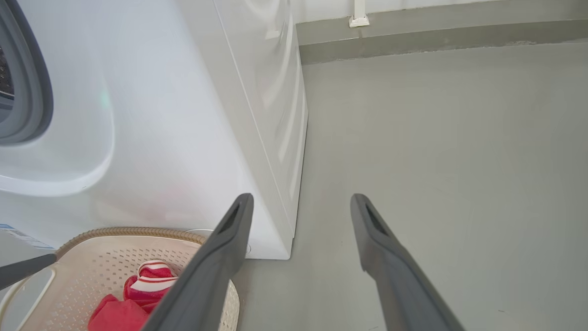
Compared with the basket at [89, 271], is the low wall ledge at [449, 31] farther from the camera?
yes
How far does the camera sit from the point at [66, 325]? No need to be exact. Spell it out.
thirty-five centimetres
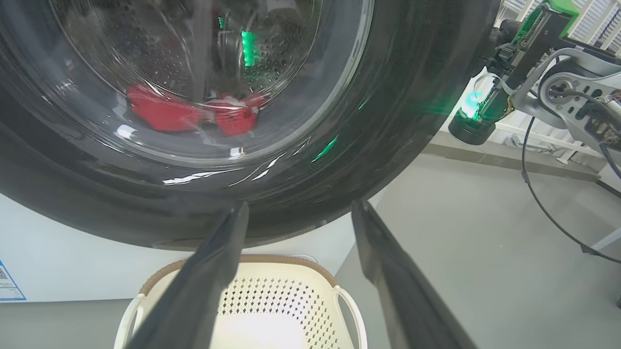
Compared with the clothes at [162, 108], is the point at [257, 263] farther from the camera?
yes
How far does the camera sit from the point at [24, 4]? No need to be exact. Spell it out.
twenty centimetres
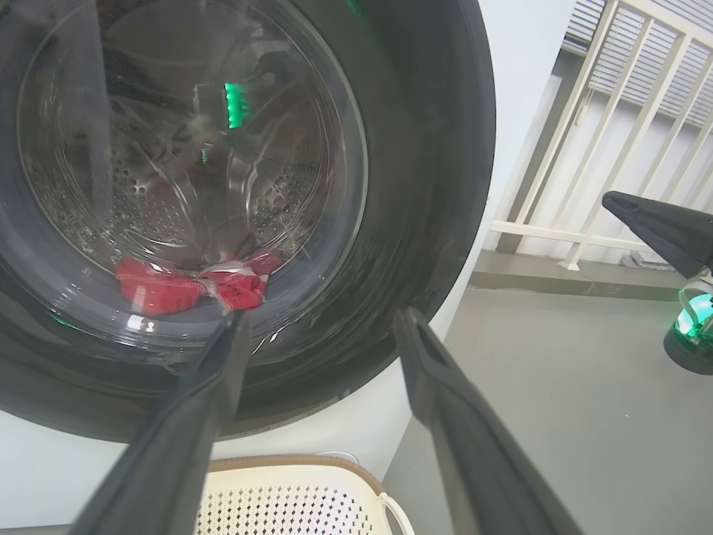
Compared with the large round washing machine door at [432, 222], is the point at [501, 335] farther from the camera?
yes
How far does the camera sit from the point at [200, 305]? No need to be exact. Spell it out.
thirty-eight centimetres
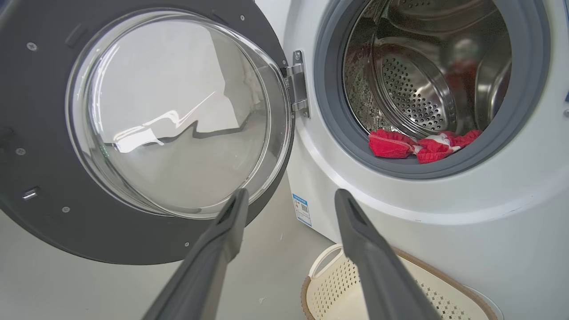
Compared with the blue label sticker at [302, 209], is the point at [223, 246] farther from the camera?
no
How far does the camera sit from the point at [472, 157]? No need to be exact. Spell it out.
thirty centimetres
